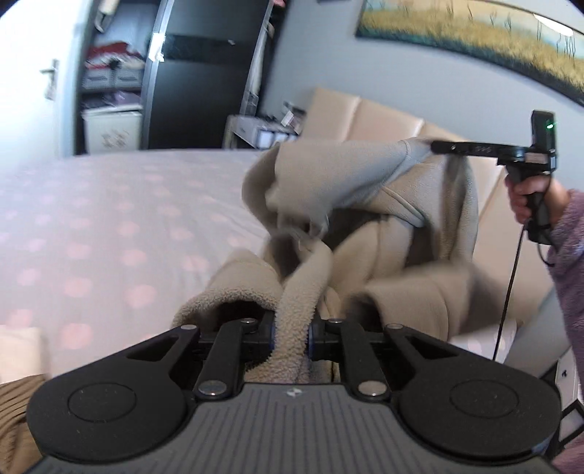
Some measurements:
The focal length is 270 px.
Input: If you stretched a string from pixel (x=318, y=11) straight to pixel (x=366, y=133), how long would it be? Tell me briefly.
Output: approx 1.51 m
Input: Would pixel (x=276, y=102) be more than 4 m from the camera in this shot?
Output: No.
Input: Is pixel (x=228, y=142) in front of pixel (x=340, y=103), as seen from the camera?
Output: No.
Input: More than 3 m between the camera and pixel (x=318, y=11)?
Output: No.
